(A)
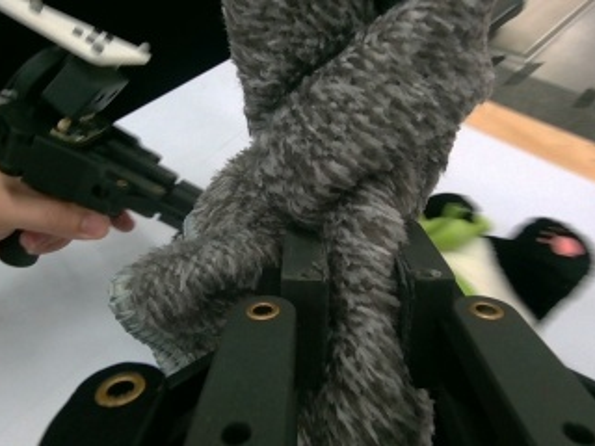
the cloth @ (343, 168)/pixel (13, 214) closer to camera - The cloth @ (343, 168).
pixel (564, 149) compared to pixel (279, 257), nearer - Pixel (279, 257).
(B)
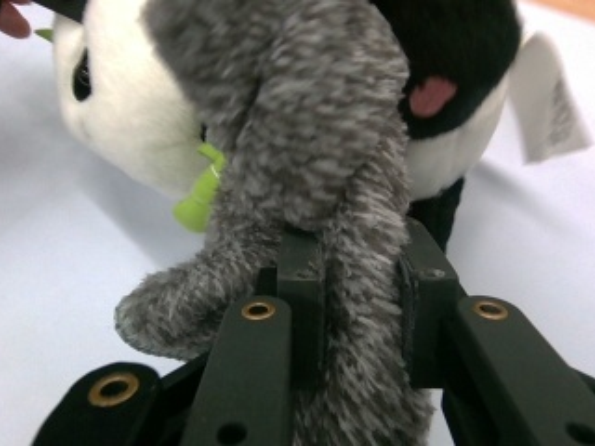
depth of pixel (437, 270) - 3.0 in.
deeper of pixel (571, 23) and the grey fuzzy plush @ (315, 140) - Pixel (571, 23).
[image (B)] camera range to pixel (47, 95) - 13.6 in.
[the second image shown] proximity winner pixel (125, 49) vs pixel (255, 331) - Pixel (255, 331).
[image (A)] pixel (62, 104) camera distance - 9.4 in.
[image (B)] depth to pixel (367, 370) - 3.0 in.
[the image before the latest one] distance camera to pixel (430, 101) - 3.2 in.
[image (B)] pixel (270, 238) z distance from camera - 3.6 in.
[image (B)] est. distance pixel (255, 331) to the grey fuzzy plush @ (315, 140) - 1.5 in.
